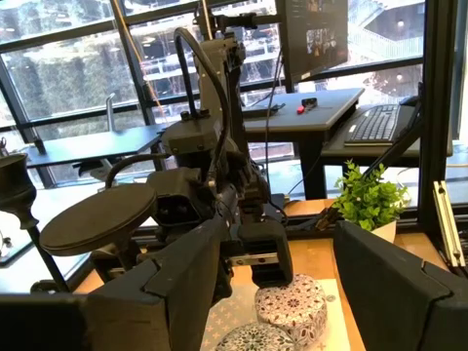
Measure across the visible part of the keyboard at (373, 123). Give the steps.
True size ~ 15.4 cm
Edges: (350, 123), (396, 123)
Apparent size = 396 - 350 = 46 px
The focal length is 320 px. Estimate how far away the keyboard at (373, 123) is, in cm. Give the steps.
Distance from the camera = focal length * true size / apparent size = 320 * 15.4 / 46 = 107.1 cm
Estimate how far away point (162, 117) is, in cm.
350.3
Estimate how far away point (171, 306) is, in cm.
6.0
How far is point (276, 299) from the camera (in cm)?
28.3
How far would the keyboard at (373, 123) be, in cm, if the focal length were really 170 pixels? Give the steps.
Distance from the camera = focal length * true size / apparent size = 170 * 15.4 / 46 = 56.9 cm
